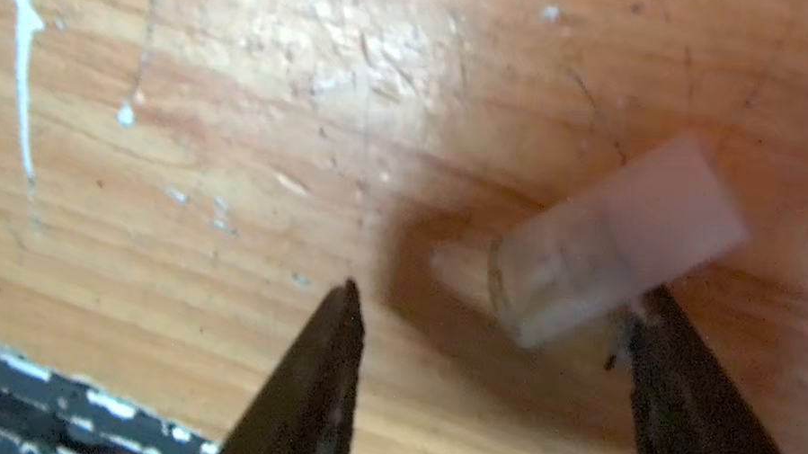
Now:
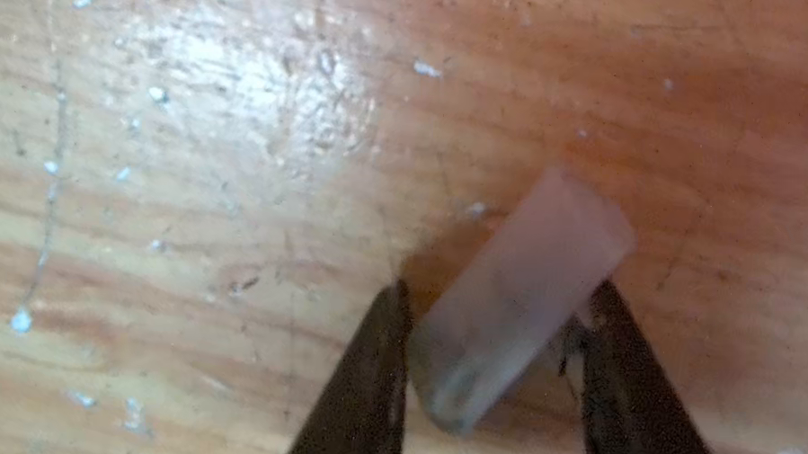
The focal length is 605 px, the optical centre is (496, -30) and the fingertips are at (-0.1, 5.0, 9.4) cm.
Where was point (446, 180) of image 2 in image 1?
out of view
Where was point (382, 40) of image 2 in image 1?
out of view
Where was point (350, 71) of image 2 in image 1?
out of view
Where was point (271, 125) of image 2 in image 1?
out of view
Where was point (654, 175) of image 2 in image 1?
out of view
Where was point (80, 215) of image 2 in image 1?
[177, 13]
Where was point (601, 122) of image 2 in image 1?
out of view
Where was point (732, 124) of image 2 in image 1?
out of view
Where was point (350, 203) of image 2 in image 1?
[424, 5]
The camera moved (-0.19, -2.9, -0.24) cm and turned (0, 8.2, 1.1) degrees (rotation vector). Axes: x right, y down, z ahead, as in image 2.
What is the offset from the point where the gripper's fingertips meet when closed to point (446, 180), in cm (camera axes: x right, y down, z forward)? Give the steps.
Match in image 1: out of view, so can't triangulate
Depth by eye ≈ 9.4 cm
Right of the camera ≈ -0.8 cm
Down from the camera ≈ 3.1 cm
From the fingertips = (right, down, depth) - fingertips = (-0.8, 3.1, 9.4) - (-0.1, 5.0, 9.4) = (-0.7, -1.9, 0.0) cm
Between the fingers? maybe
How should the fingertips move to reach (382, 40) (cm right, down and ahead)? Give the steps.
Match in image 1: out of view, so can't triangulate
Depth by eye ≈ 9.1 cm
Right of the camera = (x - centre x) · depth / focal length = (382 - 496) · 9.1 / 605 = -1.7 cm
Down from the camera = (y - centre y) · depth / focal length = (40 - (-30)) · 9.1 / 605 = 1.1 cm
From the fingertips = (right, down, depth) - fingertips = (-1.7, 1.1, 9.1) - (-0.1, 5.0, 9.4) = (-1.6, -3.9, -0.3) cm
Between the fingers? no
